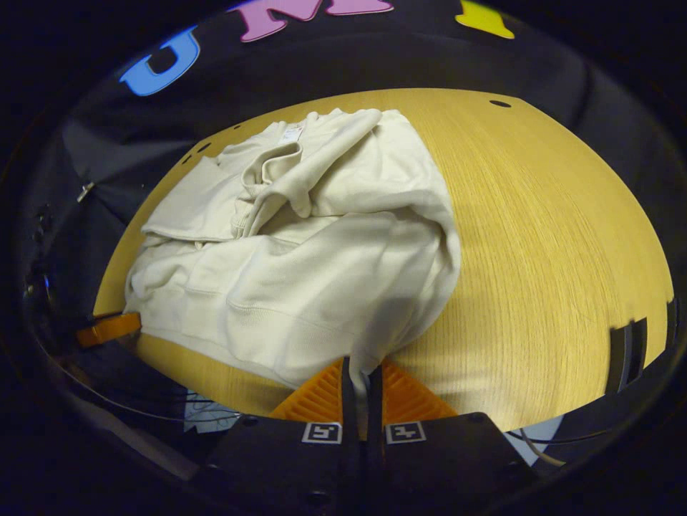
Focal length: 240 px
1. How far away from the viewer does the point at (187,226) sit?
244 millimetres
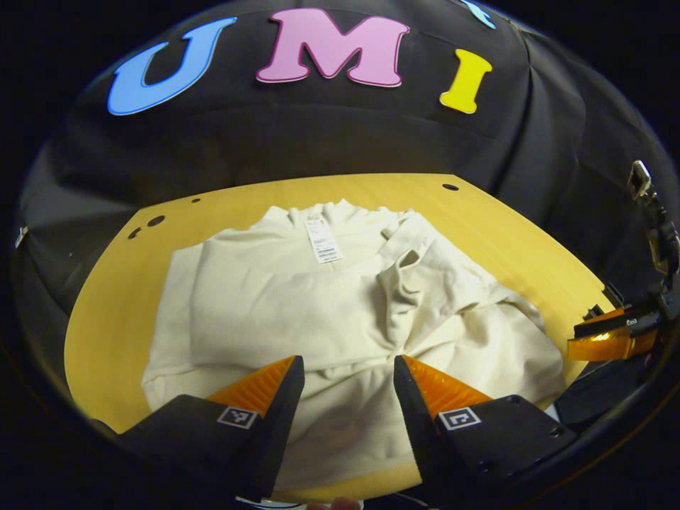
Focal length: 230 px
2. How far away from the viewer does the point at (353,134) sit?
480 millimetres
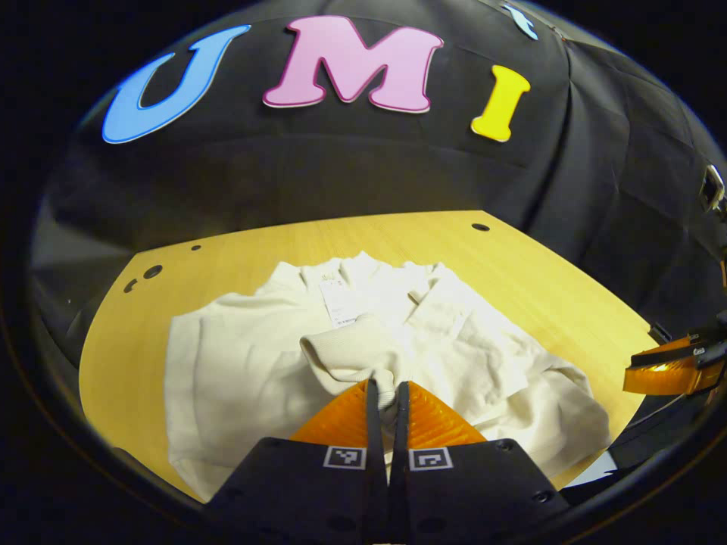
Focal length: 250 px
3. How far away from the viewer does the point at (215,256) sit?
432 millimetres
